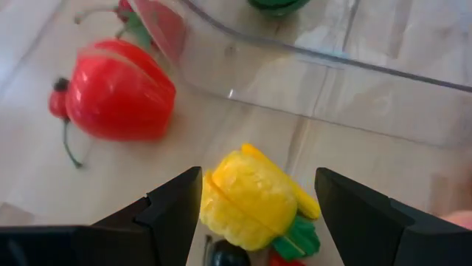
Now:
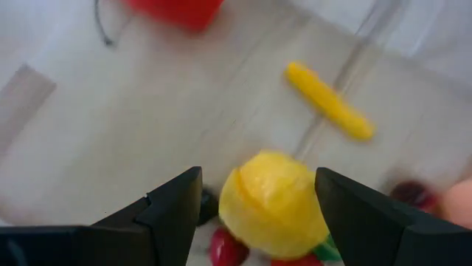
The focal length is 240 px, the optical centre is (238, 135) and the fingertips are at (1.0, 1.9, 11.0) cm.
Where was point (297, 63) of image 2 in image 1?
[250, 144]
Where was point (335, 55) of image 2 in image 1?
[282, 131]
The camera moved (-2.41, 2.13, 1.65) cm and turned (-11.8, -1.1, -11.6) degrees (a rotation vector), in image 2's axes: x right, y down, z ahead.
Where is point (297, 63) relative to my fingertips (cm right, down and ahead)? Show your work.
Same point in image 1: (250, 144)
Lens distortion: small
Without the rotation = (250, 144) rotated by (11.8, 1.1, 11.6) degrees = (258, 97)
Shift in x = 258 − 297 = -39 px
Pixels from centre = 258 − 238 = 20 px
Depth = (focal length × move right − pixels from centre × move ahead) / shift = (240 × (-2.41) − 20 × 1.65) / (-39) = (-578.4 − 33) / (-39) = -611.4 / (-39) = 15.7 cm
Right of the camera = (x − centre x) × depth / focal length = (297 − 238) × 15.7 / 240 = 3.9 cm
Down from the camera = (y − centre y) × depth / focal length = (63 − 135) × 15.7 / 240 = -4.7 cm
Offset = (right, down, depth) − fingertips = (3.9, -4.7, 15.7) − (1.0, 1.9, 11.0) = (2.9, -6.6, 4.7) cm
Would the fingertips close on that exact spot? no
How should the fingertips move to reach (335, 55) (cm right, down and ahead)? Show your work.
Same point in image 1: (282, 131)
Lens distortion: small
Without the rotation = (282, 131) rotated by (11.8, 1.1, 11.6) degrees = (293, 91)
Shift in x = 293 − 335 = -42 px
Pixels from centre = 293 − 238 = 55 px
Depth = (focal length × move right − pixels from centre × move ahead) / shift = (240 × (-2.41) − 55 × 1.65) / (-42) = (-578.4 − 90.75) / (-42) = -669.15 / (-42) = 15.9 cm
Right of the camera = (x − centre x) × depth / focal length = (335 − 238) × 15.9 / 240 = 6.4 cm
Down from the camera = (y − centre y) × depth / focal length = (55 − 135) × 15.9 / 240 = -5.3 cm
Offset = (right, down, depth) − fingertips = (6.4, -5.3, 15.9) − (1.0, 1.9, 11.0) = (5.4, -7.2, 4.9) cm
Would the fingertips close on that exact spot? no
